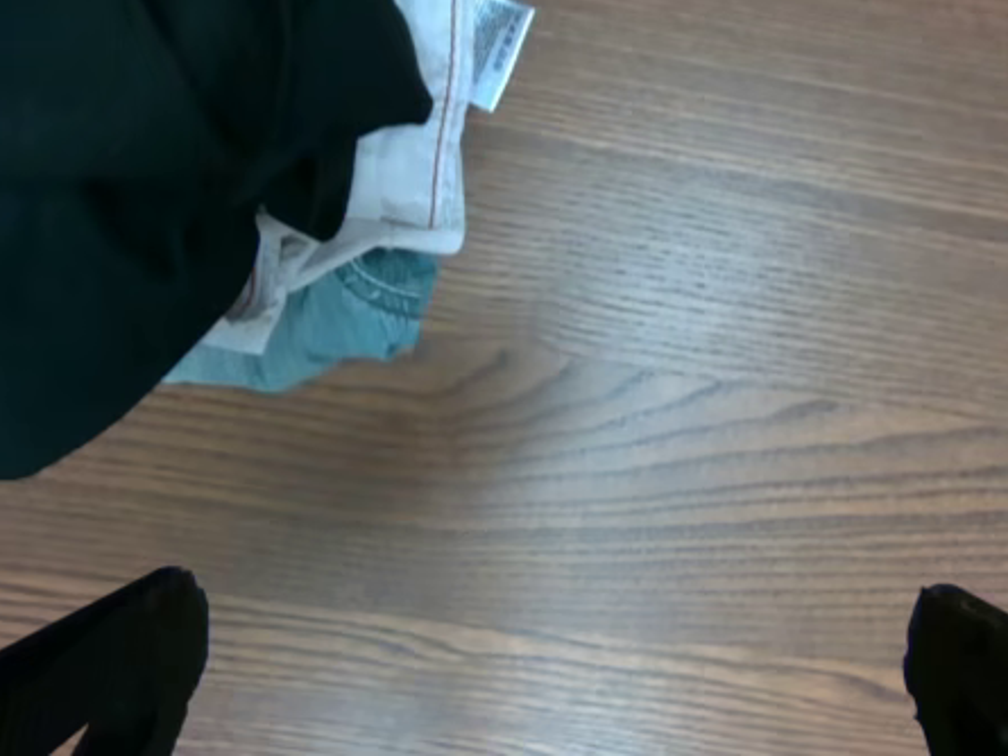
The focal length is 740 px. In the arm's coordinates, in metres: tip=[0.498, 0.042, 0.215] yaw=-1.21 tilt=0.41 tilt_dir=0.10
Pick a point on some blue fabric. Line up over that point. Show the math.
Blue fabric: pixel (349, 315)
Spot straight below the gripper: (502, 396)
Gap right in the image ≈ -0.054 m
Gap up in the image ≈ 0.035 m
Image right, in the arm's axes = (cos(yaw), sin(yaw)) = (cos(-1.21), sin(-1.21)) = (0.353, -0.936)
Image up, in the arm's axes = (-sin(yaw), cos(yaw)) = (0.936, 0.353)
Move = gap right · image right + gap up · image up = -0.054 · (0.353, -0.936) + 0.035 · (0.936, 0.353) = (0.014, 0.063) m
Target = tip + move = (0.498, 0.042) + (0.014, 0.063) = (0.512, 0.105) m
Distance to move = √(0.014² + 0.063²) = 0.065 m
Lined up to begin with (within 0.02 m)? 0.065 ≥ 0.02, so no
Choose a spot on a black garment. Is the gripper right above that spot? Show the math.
Black garment: pixel (103, 91)
Spot straight below the gripper: (502, 396)
Gap right in the image ≈ -0.090 m
Gap up in the image ≈ 0.085 m
Image right, in the arm's axes = (cos(yaw), sin(yaw)) = (cos(-1.21), sin(-1.21)) = (0.353, -0.936)
Image up, in the arm's axes = (-sin(yaw), cos(yaw)) = (0.936, 0.353)
Move = gap right · image right + gap up · image up = -0.090 · (0.353, -0.936) + 0.085 · (0.936, 0.353) = (0.048, 0.114) m
Target = tip + move = (0.498, 0.042) + (0.048, 0.114) = (0.546, 0.156) m
Distance to move = √(0.048² + 0.114²) = 0.124 m
Lined up (within 0.02 m)? 0.124 ≥ 0.02, so no
